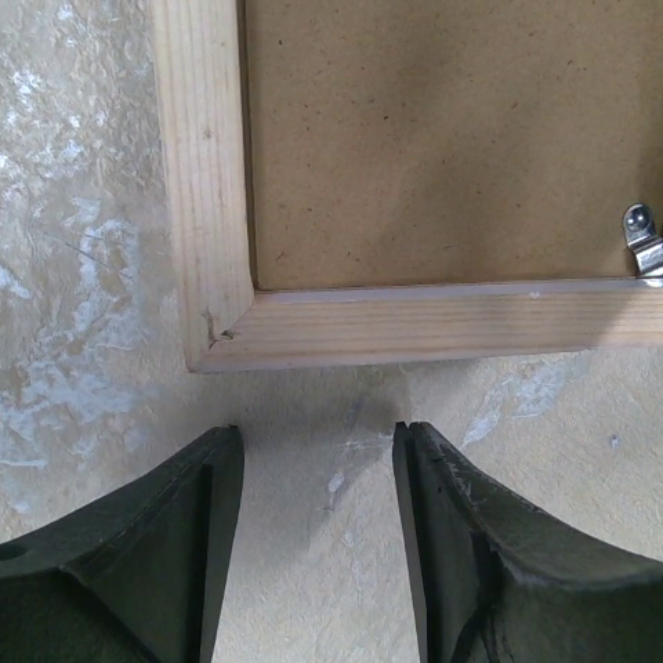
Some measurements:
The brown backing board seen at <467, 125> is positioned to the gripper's right.
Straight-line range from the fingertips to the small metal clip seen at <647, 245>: 4 in.
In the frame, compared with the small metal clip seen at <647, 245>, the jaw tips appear lower.
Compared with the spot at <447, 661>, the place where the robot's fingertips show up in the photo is higher.
